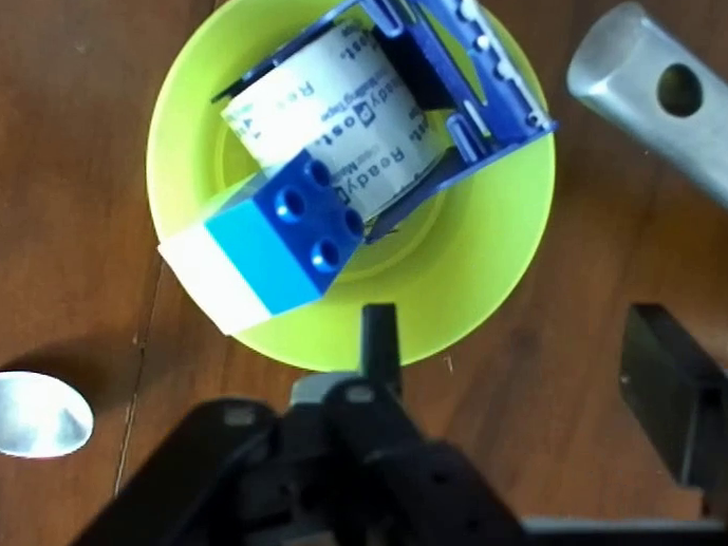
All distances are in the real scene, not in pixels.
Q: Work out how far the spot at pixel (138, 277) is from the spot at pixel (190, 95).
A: 7.6 cm
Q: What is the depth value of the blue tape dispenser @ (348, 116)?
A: 21.7 cm
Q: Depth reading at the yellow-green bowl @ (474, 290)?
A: 24.9 cm
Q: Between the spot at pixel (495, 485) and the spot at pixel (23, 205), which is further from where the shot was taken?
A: The spot at pixel (495, 485)
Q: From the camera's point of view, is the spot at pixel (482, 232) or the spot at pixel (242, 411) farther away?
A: The spot at pixel (482, 232)
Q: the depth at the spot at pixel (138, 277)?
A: 26.4 cm
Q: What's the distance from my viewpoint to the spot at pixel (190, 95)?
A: 21.4 cm
